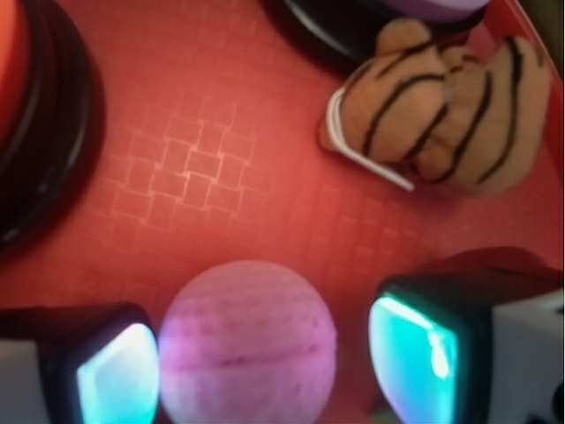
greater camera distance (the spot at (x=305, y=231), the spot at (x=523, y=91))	the spot at (x=305, y=231)
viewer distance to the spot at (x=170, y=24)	8.8cm
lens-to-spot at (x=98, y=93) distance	8.2cm
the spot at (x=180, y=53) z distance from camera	8.8cm
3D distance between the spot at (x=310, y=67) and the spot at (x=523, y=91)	6.1cm
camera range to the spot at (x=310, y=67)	9.6cm
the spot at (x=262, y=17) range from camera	9.4cm
